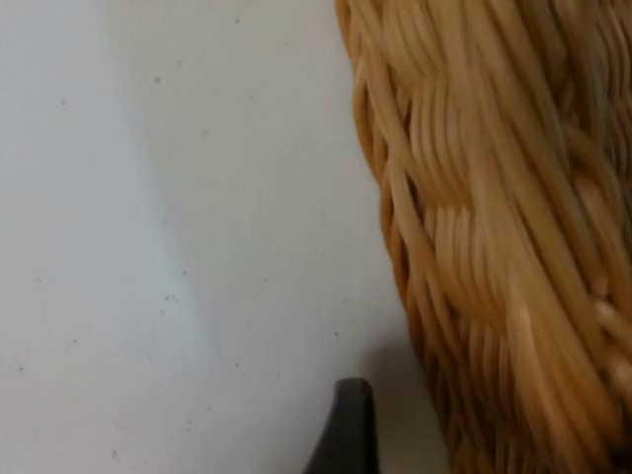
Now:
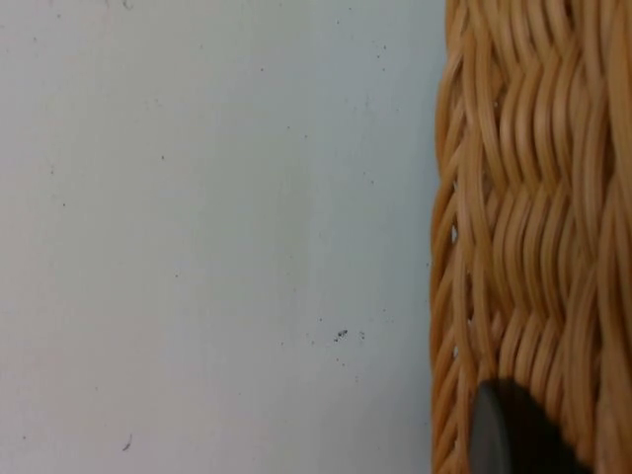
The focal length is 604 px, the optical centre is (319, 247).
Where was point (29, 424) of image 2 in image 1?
out of view
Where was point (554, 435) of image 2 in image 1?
on the gripper
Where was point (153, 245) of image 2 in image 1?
out of view
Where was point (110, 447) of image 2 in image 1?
out of view
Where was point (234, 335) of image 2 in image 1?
out of view
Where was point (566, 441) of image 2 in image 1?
moved
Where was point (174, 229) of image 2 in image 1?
out of view
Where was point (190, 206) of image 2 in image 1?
out of view
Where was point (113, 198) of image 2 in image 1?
out of view
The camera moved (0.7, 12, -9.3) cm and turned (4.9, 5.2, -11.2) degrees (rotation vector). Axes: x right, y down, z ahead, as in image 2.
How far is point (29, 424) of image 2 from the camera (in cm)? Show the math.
Match in image 1: out of view, so can't triangulate
Estimated depth ≈ 19.6 cm
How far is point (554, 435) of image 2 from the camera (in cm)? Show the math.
Match in image 1: it moves with the camera, so can't triangulate
Estimated depth ≈ 11.8 cm
